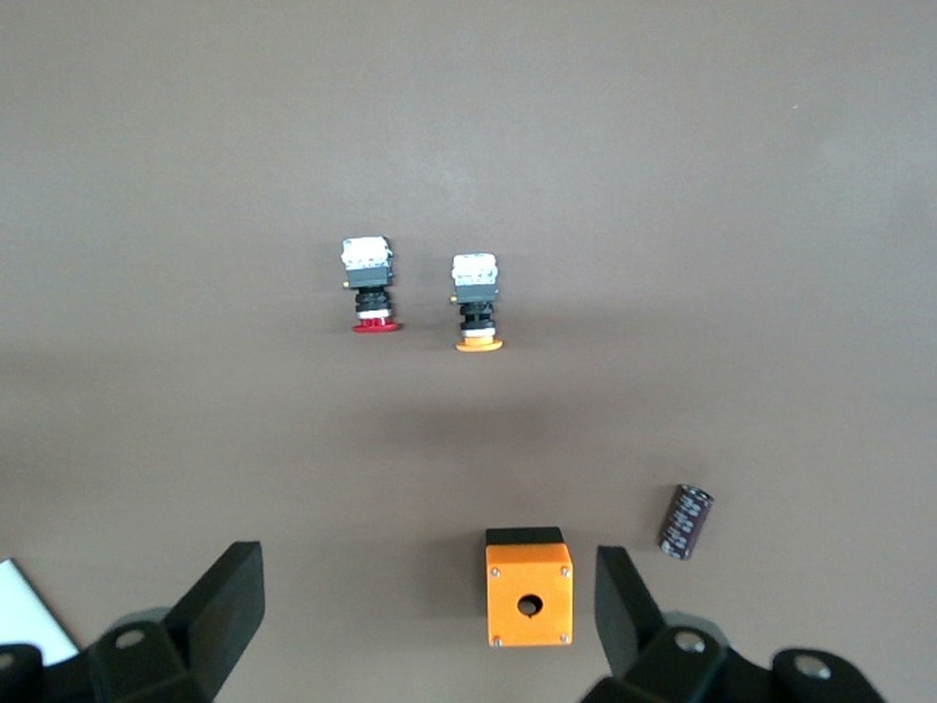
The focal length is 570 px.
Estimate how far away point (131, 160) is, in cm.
46.4
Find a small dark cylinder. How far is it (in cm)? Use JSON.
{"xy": [684, 523], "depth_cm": 51.3}
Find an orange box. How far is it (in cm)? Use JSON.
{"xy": [527, 592], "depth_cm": 47.8}
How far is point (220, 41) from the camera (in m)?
0.45
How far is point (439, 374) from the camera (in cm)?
50.2
